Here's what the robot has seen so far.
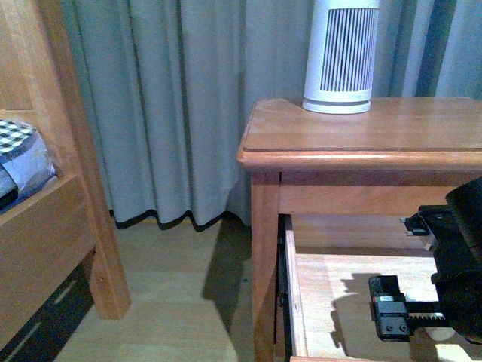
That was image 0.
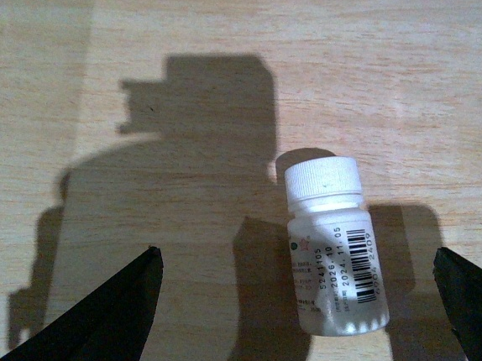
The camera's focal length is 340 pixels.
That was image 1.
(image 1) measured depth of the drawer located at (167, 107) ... 143 millimetres
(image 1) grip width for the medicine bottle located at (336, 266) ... 28 millimetres
